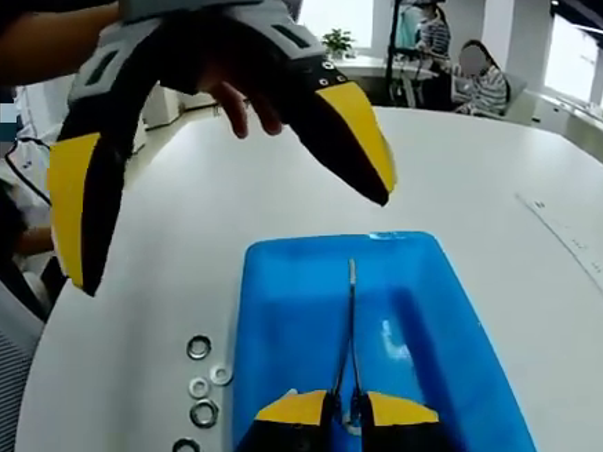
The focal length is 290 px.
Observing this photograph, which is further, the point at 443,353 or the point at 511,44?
the point at 511,44

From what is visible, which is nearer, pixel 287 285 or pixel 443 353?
pixel 443 353

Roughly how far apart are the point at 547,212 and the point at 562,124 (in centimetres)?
285.9

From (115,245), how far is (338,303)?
25.9cm

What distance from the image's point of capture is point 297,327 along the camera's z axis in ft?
0.621

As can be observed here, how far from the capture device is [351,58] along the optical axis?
8.784 ft

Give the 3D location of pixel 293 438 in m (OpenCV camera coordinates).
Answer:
(-0.005, 0.059, 0.066)

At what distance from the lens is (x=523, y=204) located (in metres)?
0.309

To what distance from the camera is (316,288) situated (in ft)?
0.657

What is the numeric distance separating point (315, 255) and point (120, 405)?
173 mm

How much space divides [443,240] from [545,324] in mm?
127

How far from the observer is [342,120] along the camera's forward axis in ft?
0.326

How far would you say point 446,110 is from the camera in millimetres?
2100

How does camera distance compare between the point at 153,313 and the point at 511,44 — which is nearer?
the point at 153,313

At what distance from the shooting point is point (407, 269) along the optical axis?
193 mm

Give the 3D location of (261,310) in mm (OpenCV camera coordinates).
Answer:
(-27, 54, 181)

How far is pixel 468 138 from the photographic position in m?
0.518

